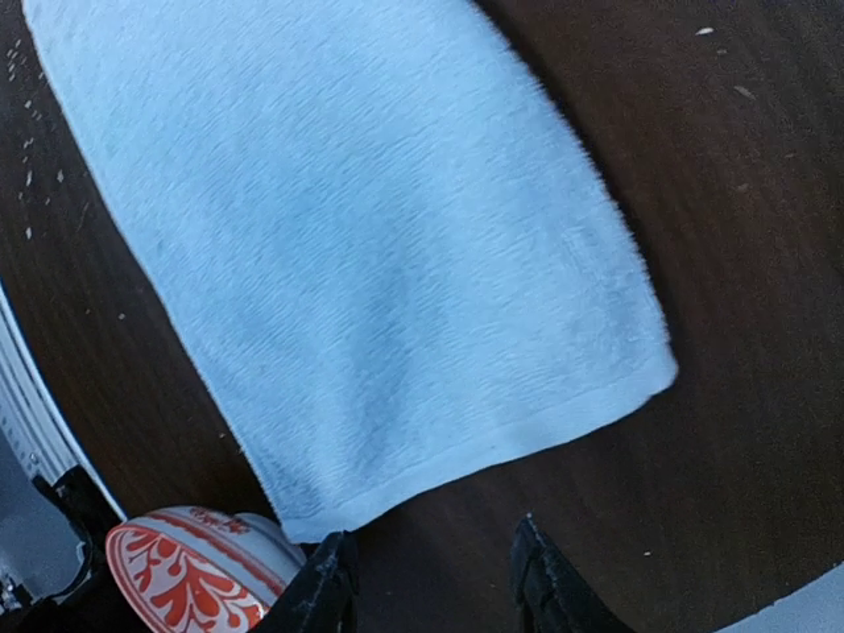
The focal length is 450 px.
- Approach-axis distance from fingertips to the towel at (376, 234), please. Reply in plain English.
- 8.1 centimetres from the fingertips.
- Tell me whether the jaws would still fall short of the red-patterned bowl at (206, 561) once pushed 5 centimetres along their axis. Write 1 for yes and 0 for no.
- 0
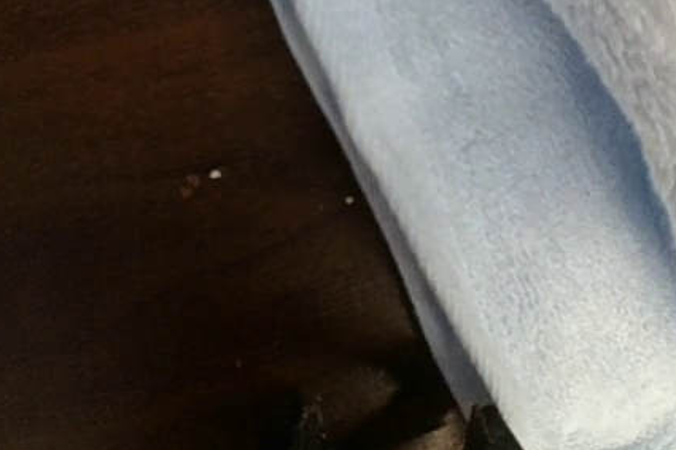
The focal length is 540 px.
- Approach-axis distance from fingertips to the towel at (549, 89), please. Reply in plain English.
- 3.1 centimetres from the fingertips.
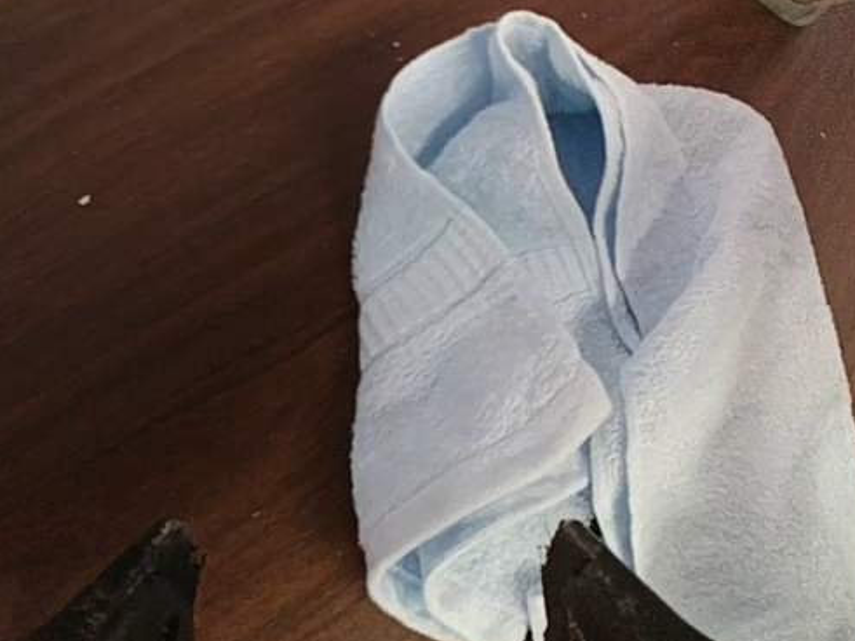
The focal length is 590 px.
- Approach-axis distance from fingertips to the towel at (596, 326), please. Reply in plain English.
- 10.3 centimetres from the fingertips.
